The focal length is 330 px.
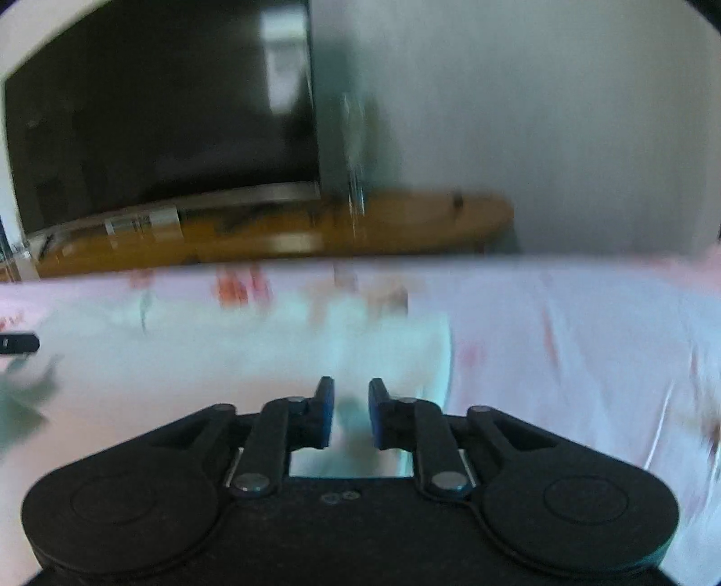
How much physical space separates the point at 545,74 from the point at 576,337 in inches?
36.44

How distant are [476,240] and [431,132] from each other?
402mm

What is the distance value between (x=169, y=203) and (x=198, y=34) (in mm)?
445

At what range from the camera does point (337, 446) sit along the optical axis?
156 millimetres

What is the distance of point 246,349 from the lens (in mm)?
224

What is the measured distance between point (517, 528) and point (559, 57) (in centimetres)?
113.8

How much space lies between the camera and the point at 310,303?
0.268 meters

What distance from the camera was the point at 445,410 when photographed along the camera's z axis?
175 mm

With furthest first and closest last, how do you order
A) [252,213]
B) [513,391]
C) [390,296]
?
[252,213], [390,296], [513,391]

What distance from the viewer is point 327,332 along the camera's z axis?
0.774ft

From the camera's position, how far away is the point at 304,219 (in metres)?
0.730

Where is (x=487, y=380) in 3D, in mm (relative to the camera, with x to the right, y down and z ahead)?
(83, 45, 192)

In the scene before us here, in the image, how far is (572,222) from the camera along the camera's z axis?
2.983ft

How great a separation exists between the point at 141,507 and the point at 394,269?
29.5 cm

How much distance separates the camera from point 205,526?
0.042 metres

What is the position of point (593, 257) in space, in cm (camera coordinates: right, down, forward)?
(84.6, -17.5, 95.7)

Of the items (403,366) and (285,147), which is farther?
(285,147)

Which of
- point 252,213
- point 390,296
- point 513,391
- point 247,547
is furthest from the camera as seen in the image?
point 252,213

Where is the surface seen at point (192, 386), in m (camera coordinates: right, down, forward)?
(-0.099, 0.049, 0.192)

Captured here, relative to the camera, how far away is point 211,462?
6.5cm

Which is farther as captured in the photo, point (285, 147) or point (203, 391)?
point (285, 147)

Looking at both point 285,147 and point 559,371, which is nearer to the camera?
point 559,371

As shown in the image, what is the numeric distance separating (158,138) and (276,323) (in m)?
0.732
